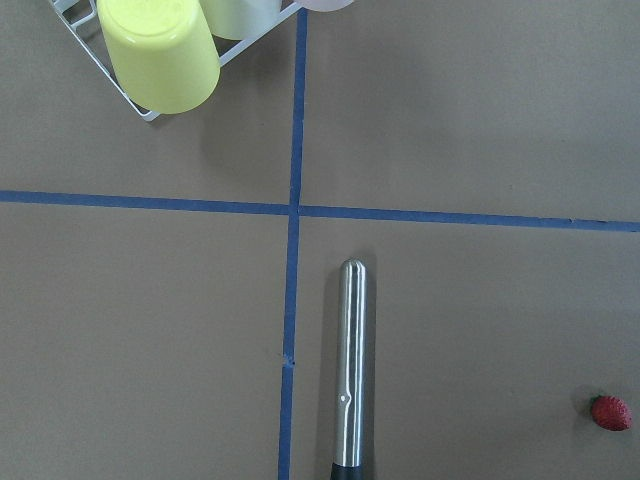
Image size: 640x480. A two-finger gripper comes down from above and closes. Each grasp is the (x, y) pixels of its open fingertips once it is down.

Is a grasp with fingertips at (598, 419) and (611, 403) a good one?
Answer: No

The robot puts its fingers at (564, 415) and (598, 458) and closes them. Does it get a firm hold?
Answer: No

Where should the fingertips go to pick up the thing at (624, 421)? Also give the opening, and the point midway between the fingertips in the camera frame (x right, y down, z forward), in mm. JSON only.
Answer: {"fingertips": [[595, 437], [612, 383]], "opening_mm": 51, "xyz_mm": [260, 154, 424]}

